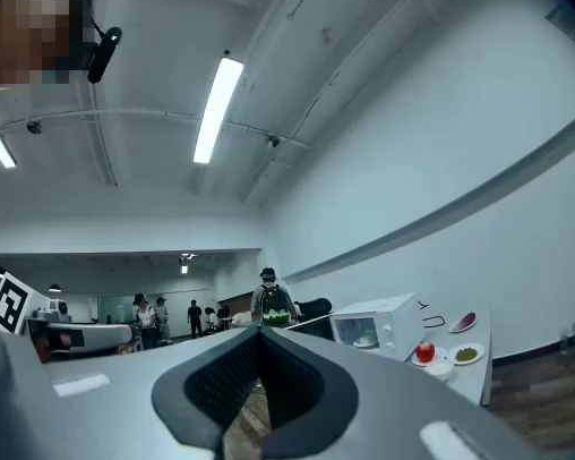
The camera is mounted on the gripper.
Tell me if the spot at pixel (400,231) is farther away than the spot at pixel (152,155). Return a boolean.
False
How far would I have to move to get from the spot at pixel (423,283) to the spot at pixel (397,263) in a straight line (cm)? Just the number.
33
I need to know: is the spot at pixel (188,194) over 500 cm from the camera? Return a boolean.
False
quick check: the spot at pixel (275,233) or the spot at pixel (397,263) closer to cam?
spot at pixel (397,263)
